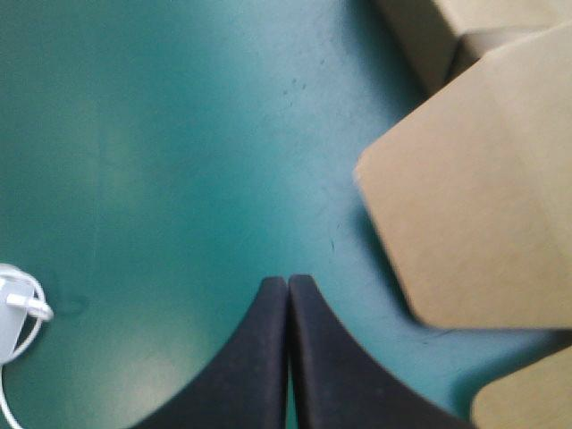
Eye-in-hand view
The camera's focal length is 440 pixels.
how far behind the spot at pixel <315, 226>, depth-wise, is the spot at pixel <79, 57>? (Unit: centimeters) Roughly is fine. Tell me briefly. Close to 7cm.
how far behind the spot at pixel <399, 349>, depth-wise, is the spot at pixel <355, 76>? (Unit: centimeters) Roughly is fine. Tell me briefly. Close to 6cm.
Does the spot at pixel <337, 76> sit beyond the 17cm mark from the camera? (yes/no) yes
At what distance from the camera does the spot at pixel <41, 351> appear? (Unit: centimeters) Roughly is fine. Tell me briefly. Approximately 32cm.
I need the actual distance from the spot at pixel <399, 349> to the spot at pixel <337, 76>, not the on-screen one. (Unit: centimeters) Roughly is fine. Tell me briefly. Around 21cm.
How far is the spot at pixel <125, 144> from me, looking through this camera? (Unit: centimeters) Roughly is fine. Tell me briefly. 36cm, roughly.
